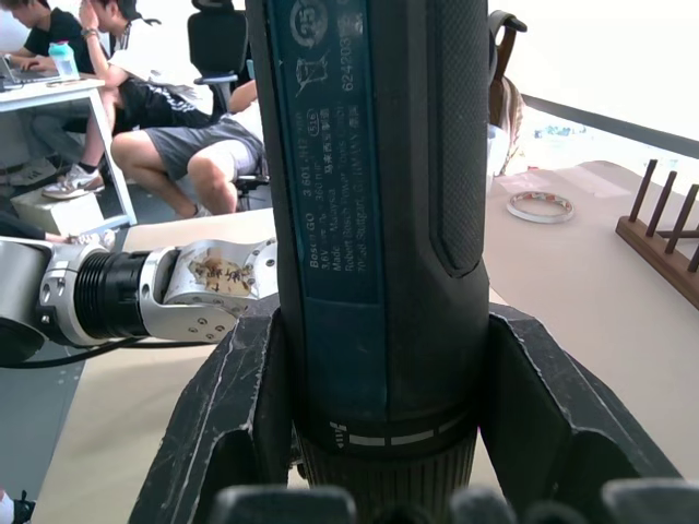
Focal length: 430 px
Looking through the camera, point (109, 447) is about 30.1cm away.
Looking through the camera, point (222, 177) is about 148.4cm away.
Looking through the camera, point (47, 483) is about 27.7cm away.
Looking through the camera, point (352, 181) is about 6.1cm away.
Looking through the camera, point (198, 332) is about 26.9cm away.
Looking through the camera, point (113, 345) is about 29.1cm away.
